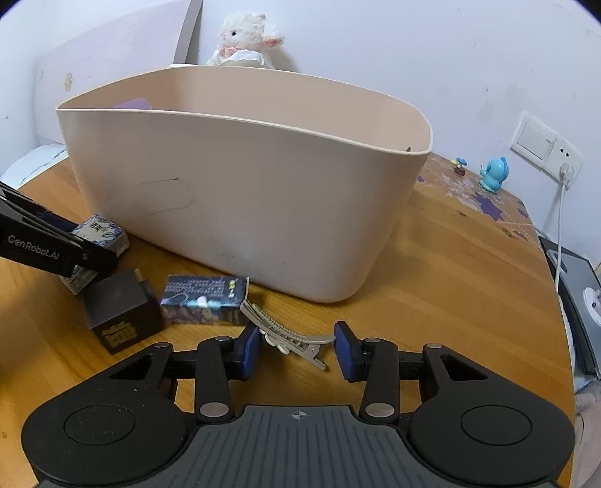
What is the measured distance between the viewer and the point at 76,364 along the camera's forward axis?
0.13 metres

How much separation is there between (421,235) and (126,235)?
0.918 ft

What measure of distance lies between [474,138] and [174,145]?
1.845 ft

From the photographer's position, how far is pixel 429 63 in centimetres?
39.5

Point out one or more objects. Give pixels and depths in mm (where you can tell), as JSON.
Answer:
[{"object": "black cube box", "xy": [120, 312], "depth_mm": 131}, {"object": "dark printed small box", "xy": [204, 301], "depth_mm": 157}, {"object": "grey hair clip", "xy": [285, 332], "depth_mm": 152}, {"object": "plush lamb", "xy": [245, 38], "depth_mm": 417}, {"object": "white cable", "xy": [560, 209]}]

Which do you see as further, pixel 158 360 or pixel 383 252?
pixel 383 252

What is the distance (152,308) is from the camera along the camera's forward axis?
14.7 centimetres

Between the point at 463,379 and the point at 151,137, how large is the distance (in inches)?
6.77

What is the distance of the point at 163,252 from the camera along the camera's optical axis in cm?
20.6

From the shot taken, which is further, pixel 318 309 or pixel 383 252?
pixel 383 252

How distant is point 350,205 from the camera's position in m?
0.12

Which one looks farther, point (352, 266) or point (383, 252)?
point (383, 252)

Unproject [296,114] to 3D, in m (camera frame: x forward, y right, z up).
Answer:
(0.283, -0.002, 0.167)

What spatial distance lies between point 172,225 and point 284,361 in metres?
0.11

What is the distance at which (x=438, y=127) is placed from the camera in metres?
0.47

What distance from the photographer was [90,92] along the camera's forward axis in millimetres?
179

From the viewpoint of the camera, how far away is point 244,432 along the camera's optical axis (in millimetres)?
50

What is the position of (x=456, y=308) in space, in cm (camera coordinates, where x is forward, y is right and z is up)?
(21.1, 13.5, -3.8)
